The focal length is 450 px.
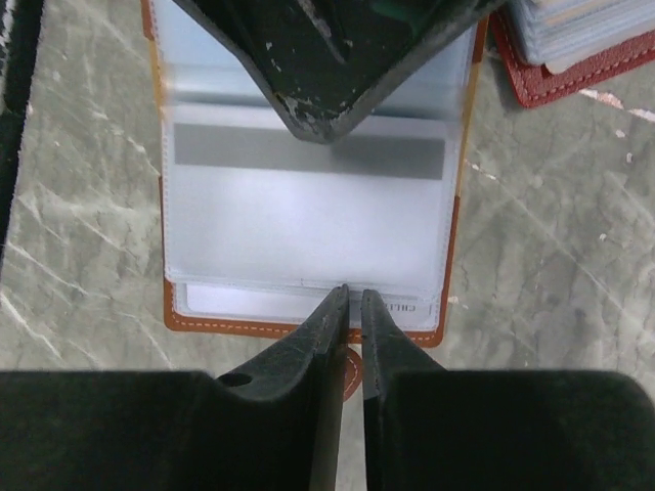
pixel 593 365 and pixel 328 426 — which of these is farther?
pixel 593 365

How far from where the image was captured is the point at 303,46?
0.265 ft

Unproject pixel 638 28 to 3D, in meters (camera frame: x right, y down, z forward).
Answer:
(0.093, -0.065, 0.123)

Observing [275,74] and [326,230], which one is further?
[326,230]

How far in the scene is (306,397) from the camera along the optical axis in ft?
0.209

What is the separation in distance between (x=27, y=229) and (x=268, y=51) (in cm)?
13.4

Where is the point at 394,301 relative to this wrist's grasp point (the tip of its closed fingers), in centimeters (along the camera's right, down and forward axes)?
(1.4, 0.1, 0.3)

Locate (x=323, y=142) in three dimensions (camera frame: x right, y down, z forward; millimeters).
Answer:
(-1, -24, 105)

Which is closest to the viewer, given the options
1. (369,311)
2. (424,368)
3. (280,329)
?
(424,368)

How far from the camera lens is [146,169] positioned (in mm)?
162

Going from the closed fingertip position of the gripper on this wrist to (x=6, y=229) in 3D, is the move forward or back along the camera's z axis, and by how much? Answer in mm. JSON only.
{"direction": "forward", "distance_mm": 24}

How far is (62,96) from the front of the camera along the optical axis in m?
0.158

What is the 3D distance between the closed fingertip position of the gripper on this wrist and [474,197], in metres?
0.055

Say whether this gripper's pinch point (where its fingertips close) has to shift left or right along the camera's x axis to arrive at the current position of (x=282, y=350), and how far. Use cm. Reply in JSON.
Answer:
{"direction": "left", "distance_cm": 1.8}

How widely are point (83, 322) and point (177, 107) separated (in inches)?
3.69

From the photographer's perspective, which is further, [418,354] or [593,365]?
[593,365]

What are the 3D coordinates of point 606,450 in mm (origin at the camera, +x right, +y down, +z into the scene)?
(19, 14, 28)

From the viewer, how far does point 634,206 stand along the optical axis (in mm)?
148

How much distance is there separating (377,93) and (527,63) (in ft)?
0.255

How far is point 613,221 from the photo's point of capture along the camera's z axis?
15.0cm

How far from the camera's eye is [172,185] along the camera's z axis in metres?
0.148

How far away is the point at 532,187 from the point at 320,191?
74 millimetres

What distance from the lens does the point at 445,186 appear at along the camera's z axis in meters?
0.141

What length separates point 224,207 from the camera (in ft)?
0.485

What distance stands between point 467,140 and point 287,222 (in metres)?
0.067

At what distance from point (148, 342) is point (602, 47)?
188mm

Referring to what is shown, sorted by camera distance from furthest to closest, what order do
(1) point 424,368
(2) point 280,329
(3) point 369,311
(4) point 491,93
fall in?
(2) point 280,329 → (4) point 491,93 → (3) point 369,311 → (1) point 424,368
